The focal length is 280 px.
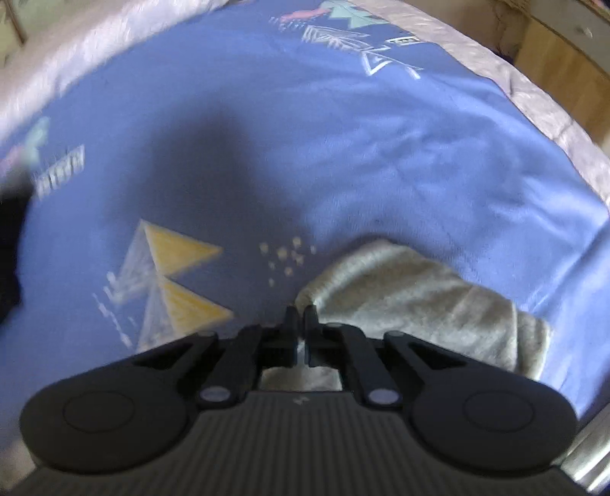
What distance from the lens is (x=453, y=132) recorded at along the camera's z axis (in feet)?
0.759

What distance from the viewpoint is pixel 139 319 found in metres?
0.170

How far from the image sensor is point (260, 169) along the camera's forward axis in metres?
0.220

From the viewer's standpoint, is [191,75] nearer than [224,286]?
No

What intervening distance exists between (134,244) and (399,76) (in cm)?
32.4

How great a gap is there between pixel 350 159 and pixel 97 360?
0.823 ft

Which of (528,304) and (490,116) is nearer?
(528,304)

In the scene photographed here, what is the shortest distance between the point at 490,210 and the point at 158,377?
241 millimetres

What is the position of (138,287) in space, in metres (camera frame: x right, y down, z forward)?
(-0.116, 0.027, 0.180)

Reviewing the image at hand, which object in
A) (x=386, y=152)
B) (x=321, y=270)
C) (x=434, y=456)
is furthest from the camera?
(x=386, y=152)

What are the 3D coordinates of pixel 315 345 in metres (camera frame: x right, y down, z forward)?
(0.005, 0.032, 0.093)

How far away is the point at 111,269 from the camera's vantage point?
7.32 inches

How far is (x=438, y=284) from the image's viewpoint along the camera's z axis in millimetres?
150

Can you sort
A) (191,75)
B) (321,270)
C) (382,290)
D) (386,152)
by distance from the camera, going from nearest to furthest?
(382,290) → (321,270) → (386,152) → (191,75)

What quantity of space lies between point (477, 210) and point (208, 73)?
0.333 m

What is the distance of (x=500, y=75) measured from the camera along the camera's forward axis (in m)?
0.306

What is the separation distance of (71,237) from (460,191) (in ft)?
1.126

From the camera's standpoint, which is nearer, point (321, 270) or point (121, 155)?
point (321, 270)

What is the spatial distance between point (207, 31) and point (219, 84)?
209mm

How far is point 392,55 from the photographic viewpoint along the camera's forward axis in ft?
0.976

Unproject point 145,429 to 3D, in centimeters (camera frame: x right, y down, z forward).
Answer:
(-3.0, 3.5, 4.2)

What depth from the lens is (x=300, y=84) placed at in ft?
0.885

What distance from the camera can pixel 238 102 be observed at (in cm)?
26.1
